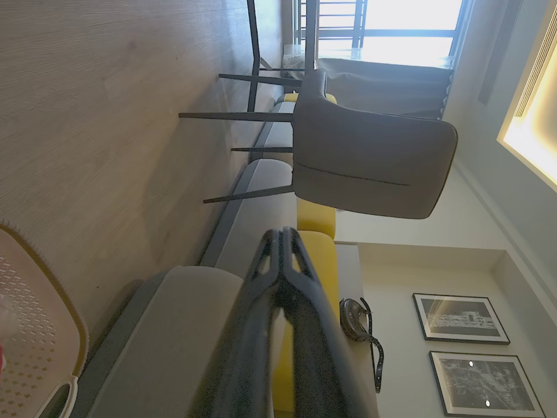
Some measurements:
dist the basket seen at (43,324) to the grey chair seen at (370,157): 92.3 centimetres
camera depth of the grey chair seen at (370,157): 96.1 centimetres
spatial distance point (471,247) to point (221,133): 246.4 centimetres
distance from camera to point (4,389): 39.6 centimetres
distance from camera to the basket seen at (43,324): 42.8 centimetres
